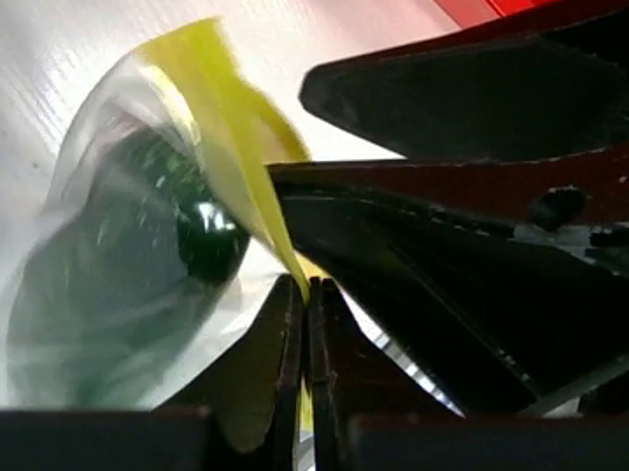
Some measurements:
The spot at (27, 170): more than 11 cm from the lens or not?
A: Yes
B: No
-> A
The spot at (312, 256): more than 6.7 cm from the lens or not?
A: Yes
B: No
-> A
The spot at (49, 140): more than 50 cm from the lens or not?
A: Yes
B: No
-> B
